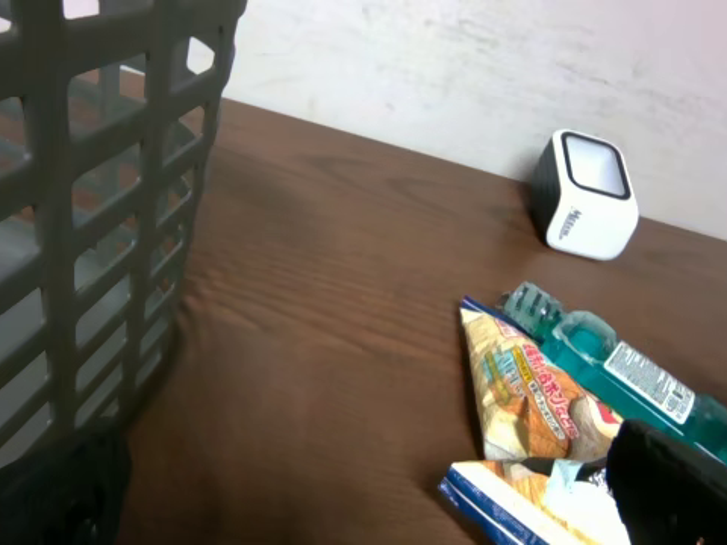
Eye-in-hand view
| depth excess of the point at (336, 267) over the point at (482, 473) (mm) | 140 |
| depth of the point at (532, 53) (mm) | 527 |
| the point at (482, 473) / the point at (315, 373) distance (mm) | 112 |
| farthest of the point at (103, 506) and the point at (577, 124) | point at (577, 124) |
